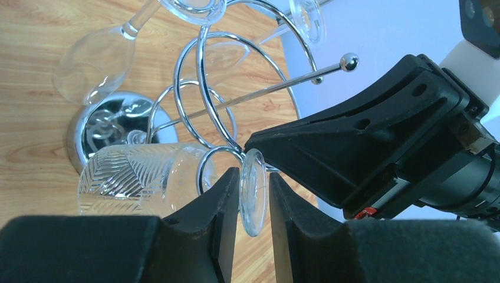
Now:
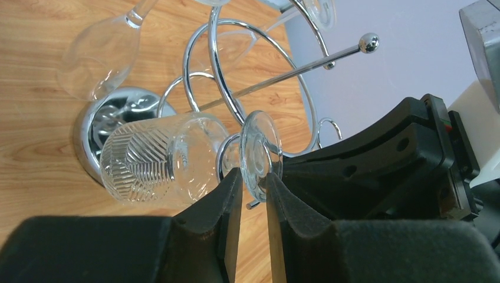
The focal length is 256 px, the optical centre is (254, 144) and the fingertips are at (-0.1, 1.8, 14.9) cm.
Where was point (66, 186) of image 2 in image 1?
[59, 188]
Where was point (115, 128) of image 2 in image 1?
[108, 131]
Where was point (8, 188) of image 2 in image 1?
[2, 189]
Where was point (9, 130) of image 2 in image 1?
[4, 132]
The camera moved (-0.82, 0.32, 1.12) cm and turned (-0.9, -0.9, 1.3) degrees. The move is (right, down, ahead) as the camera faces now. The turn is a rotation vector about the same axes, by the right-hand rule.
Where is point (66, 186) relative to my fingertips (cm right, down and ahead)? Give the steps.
Match in image 1: (59, 188)
Lens distortion: small
Without the rotation = (59, 188) rotated by (0.9, 0.9, -1.3) degrees = (67, 188)
Shift in y = 188 - 186 = 2 px, too small to triangulate
Depth ≈ 27.6 cm
Right of the camera ≈ -20.6 cm
Down from the camera ≈ 4.7 cm
From the fingertips = (right, down, depth) - fingertips = (-20.6, 4.7, 27.6) - (-0.1, 1.8, 14.9) = (-20.5, 2.9, 12.7) cm
Between the fingers? no
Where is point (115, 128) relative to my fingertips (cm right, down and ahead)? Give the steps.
Match in image 1: (108, 131)
Lens distortion: small
Without the rotation = (108, 131) rotated by (0.9, 0.9, -1.3) degrees = (113, 130)
Shift in x = 113 - 115 = -2 px, too small to triangulate
Depth ≈ 31.4 cm
Right of the camera ≈ -17.3 cm
Down from the camera ≈ -2.0 cm
From the fingertips = (right, down, depth) - fingertips = (-17.3, -2.0, 31.4) - (-0.1, 1.8, 14.9) = (-17.2, -3.8, 16.5) cm
Between the fingers? no
